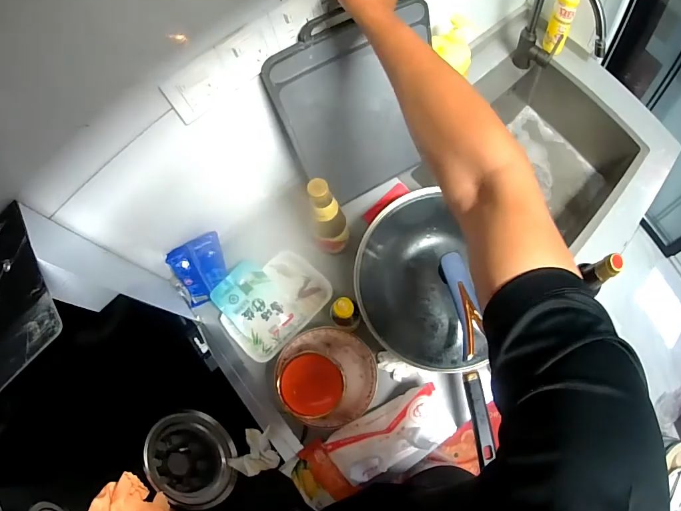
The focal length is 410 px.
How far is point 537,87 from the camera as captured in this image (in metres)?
1.001

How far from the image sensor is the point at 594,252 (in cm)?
148.1

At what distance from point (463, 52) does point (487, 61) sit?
270mm

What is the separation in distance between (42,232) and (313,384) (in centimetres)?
47.9

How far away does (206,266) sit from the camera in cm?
76.8

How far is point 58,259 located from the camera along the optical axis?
1.465 feet

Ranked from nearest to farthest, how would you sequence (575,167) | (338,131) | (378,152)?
(338,131), (378,152), (575,167)

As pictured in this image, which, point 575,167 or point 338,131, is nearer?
point 338,131

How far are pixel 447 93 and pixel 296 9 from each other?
0.890 ft

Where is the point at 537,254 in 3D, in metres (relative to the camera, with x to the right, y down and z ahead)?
(0.142, 0.000, 0.269)

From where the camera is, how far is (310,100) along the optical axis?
1.963 feet

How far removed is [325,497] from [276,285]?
1.400 feet

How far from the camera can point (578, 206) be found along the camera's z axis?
3.318ft

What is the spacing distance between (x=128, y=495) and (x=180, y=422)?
23.3 centimetres

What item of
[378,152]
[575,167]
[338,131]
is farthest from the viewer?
[575,167]

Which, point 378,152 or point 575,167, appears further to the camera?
point 575,167

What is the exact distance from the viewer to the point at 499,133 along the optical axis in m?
0.325

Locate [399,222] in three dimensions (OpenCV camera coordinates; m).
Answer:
(0.118, -0.064, 0.809)

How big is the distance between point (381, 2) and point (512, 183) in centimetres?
27.1

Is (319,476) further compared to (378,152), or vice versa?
(378,152)

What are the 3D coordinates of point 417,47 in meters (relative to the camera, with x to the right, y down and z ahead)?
(0.087, -0.212, 0.380)

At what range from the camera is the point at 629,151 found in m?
0.868

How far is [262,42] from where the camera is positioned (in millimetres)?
493
